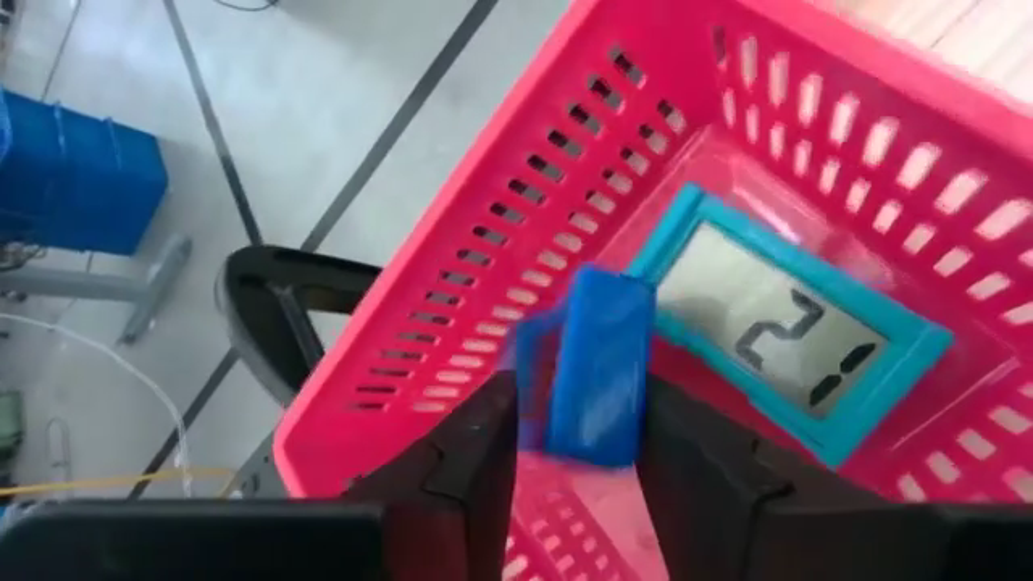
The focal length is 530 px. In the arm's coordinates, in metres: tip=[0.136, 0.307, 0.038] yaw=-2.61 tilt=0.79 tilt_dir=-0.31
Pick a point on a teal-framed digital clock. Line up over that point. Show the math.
Teal-framed digital clock: pixel (793, 323)
Spot straight below the gripper: (568, 388)
Gap right in the picture ~ 0.039 m
Gap up in the picture ~ 0.014 m
Picture right, in the arm's axes = (cos(yaw), sin(yaw)) = (cos(-2.61), sin(-2.61)) = (-0.862, -0.507)
Picture up, in the arm's axes = (-sin(yaw), cos(yaw)) = (0.507, -0.862)
Move = gap right * picture right + gap up * picture up = 0.039 * (-0.862, -0.507) + 0.014 * (0.507, -0.862) = (-0.027, -0.032) m
Goal = tip + move = (0.136, 0.307) + (-0.027, -0.032) = (0.109, 0.275) m
Distance to move = sqrt((-0.027)**2 + (-0.032)**2) = 0.042 m
Lined up already (within 0.02 m)? 0.042 >= 0.02, so no
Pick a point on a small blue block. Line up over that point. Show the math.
Small blue block: pixel (596, 370)
Spot straight below the gripper: (568, 388)
Gap right in the picture ~ 0.013 m
Gap up in the picture ~ 0.003 m
Picture right, in the arm's axes = (cos(yaw), sin(yaw)) = (cos(-2.61), sin(-2.61)) = (-0.862, -0.507)
Picture up, in the arm's axes = (-sin(yaw), cos(yaw)) = (0.507, -0.862)
Move = gap right * picture right + gap up * picture up = 0.013 * (-0.862, -0.507) + 0.003 * (0.507, -0.862) = (-0.010, -0.009) m
Goal = tip + move = (0.136, 0.307) + (-0.010, -0.009) = (0.126, 0.298) m
Distance to move = sqrt((-0.010)**2 + (-0.009)**2) = 0.013 m
Lined up already (within 0.02 m)? 0.013 < 0.02, so yes
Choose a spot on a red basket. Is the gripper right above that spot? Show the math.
Red basket: pixel (483, 307)
Spot straight below the gripper: (568, 388)
Gap right in the picture ~ -0.029 m
Gap up in the picture ~ 0.022 m
Picture right, in the arm's axes = (cos(yaw), sin(yaw)) = (cos(-2.61), sin(-2.61)) = (-0.862, -0.507)
Picture up, in the arm's axes = (-sin(yaw), cos(yaw)) = (0.507, -0.862)
Move = gap right * picture right + gap up * picture up = -0.029 * (-0.862, -0.507) + 0.022 * (0.507, -0.862) = (0.036, -0.004) m
Goal = tip + move = (0.136, 0.307) + (0.036, -0.004) = (0.172, 0.303) m
Distance to move = sqrt(0.036**2 + (-0.004)**2) = 0.036 m
Lined up (within 0.02 m)? 0.036 >= 0.02, so no
